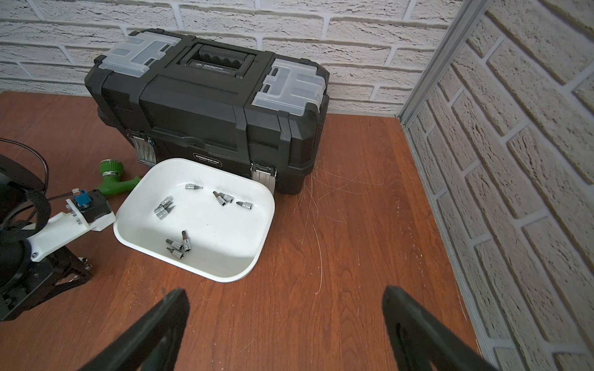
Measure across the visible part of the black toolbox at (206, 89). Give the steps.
Real size: about 21.7 cm
Opposite edges: (191, 159), (217, 42)
Size in pixels = sqrt((217 - 191)^2 + (159 - 42)^2) = 120 px
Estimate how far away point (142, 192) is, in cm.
37.2
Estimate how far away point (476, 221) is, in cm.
38.9
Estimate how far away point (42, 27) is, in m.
0.483
